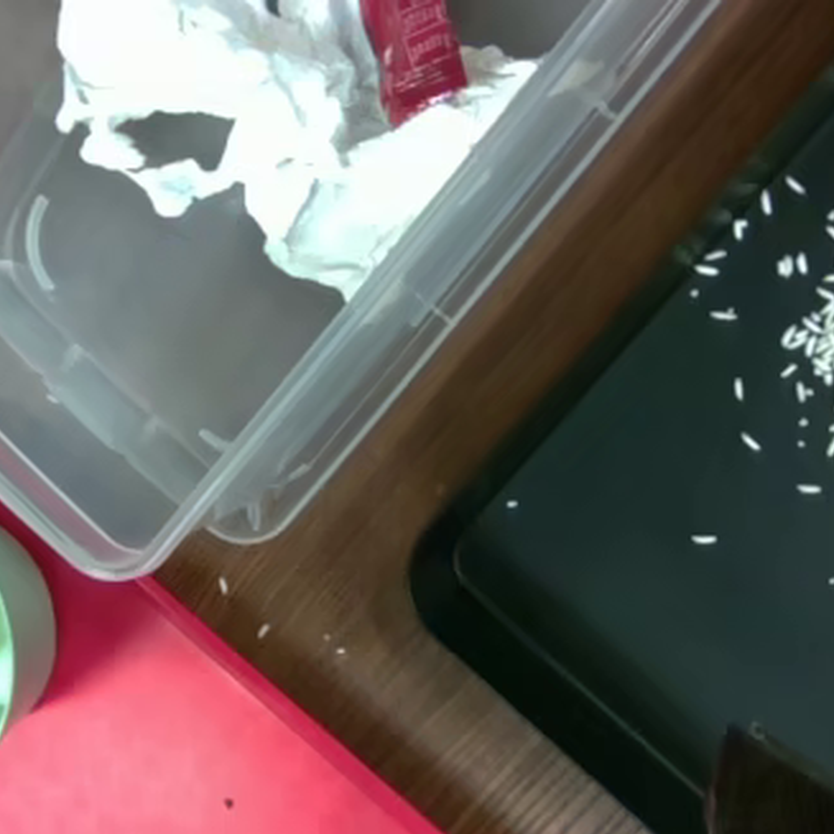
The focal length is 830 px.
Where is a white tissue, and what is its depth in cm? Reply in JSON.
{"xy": [220, 59], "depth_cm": 25.6}
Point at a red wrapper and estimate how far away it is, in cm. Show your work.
Position in the image: (424, 85)
Edges: (381, 63), (458, 43)
Size in the image = √((458 - 381)² + (63 - 43)²) = 80 px
Physical size ≈ 2.5 cm
Depth = focal length · physical size / size in the image = 830 · 2.5 / 80 = 25.9 cm
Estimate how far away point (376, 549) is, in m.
0.309
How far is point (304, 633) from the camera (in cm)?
31.9
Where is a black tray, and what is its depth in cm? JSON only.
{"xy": [651, 638], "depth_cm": 27.9}
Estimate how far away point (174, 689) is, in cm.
33.6
